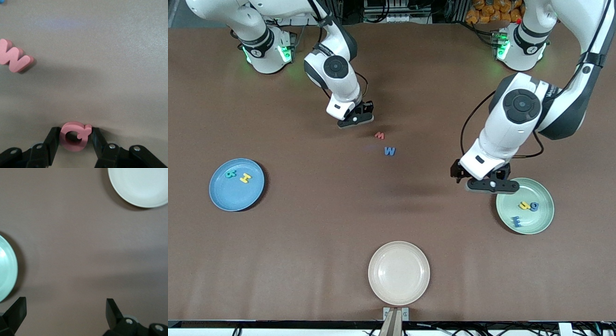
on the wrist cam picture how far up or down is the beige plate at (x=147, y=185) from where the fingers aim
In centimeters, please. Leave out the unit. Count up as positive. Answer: 22.2
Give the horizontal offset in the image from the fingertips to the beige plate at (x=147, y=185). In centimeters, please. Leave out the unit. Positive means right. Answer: 19.9
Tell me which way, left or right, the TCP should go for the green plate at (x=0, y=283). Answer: left
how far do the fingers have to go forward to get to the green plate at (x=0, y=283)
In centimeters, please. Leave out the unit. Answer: 18.0
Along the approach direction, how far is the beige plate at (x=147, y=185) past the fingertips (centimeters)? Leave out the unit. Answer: 20.6
